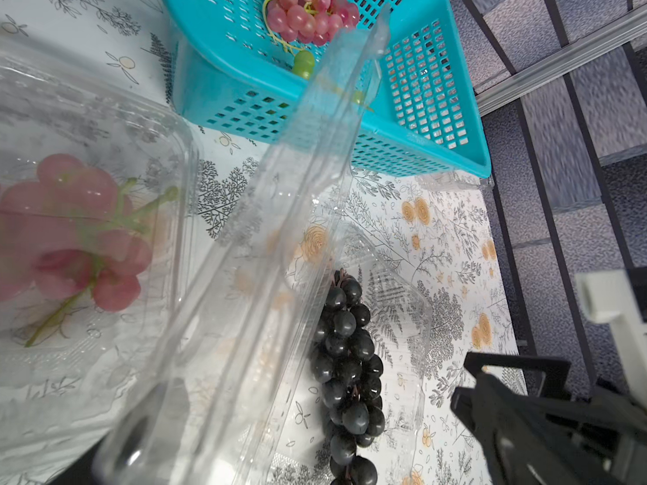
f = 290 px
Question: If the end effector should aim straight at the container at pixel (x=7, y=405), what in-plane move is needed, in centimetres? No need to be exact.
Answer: 14 cm to the left and 3 cm down

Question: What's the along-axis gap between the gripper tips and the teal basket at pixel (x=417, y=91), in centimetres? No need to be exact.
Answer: 37 cm

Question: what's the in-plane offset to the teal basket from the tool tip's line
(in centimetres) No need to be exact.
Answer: 12 cm to the right and 6 cm up

